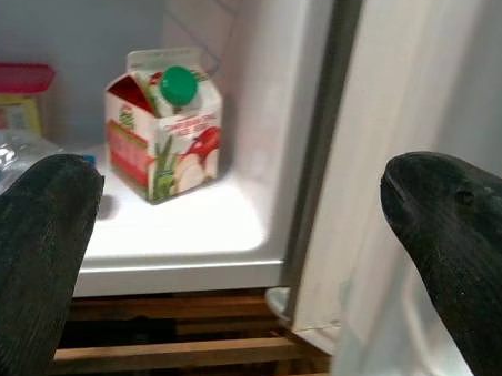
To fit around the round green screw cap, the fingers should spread 0.03 m.
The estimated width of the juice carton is 0.09 m.
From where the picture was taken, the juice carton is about 0.32 m away.
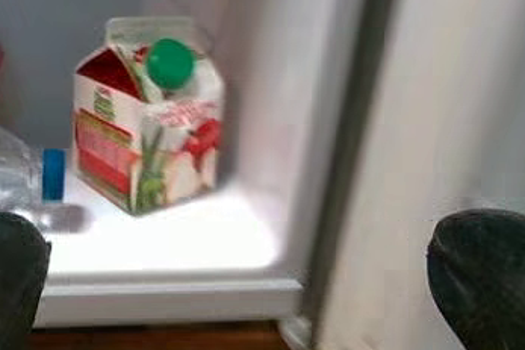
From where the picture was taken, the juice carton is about 0.34 m away.
